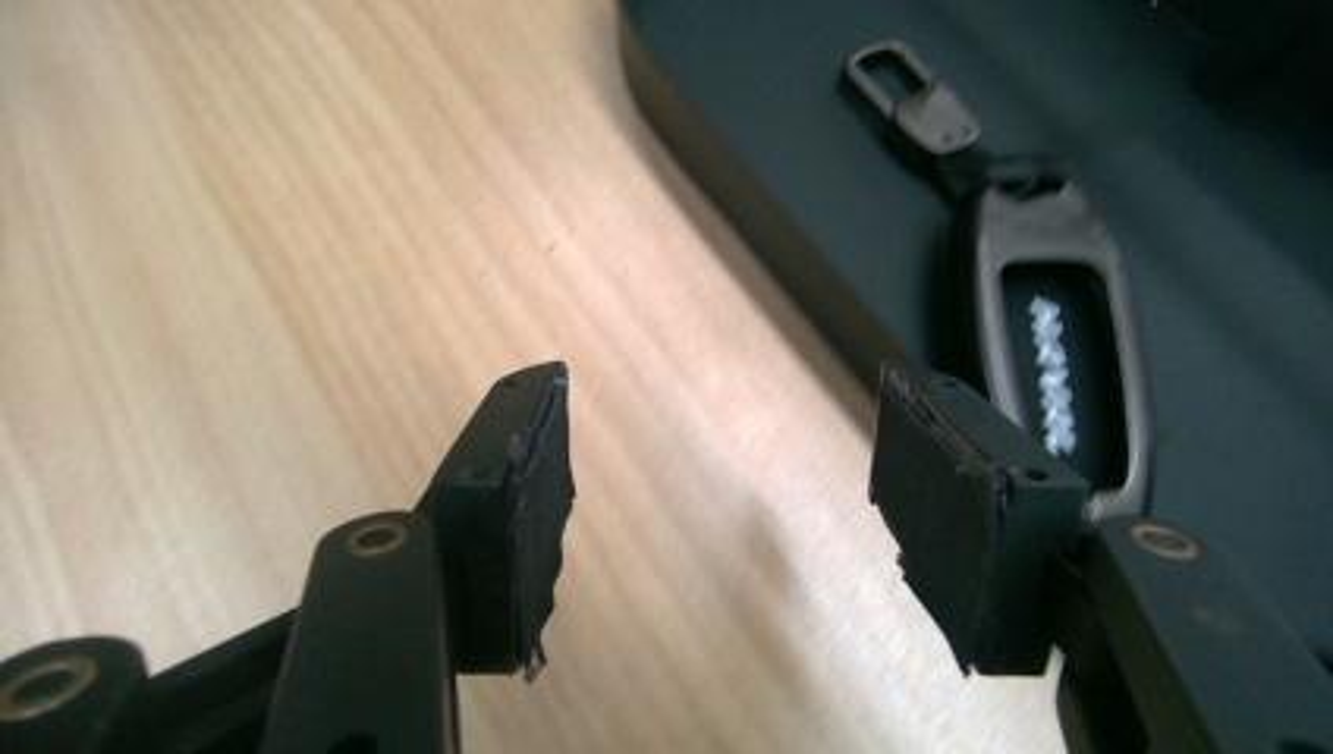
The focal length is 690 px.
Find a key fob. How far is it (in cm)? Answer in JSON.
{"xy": [1048, 353], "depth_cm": 15.0}
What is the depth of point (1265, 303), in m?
0.172
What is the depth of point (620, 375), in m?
0.168
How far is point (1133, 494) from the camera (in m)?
0.138
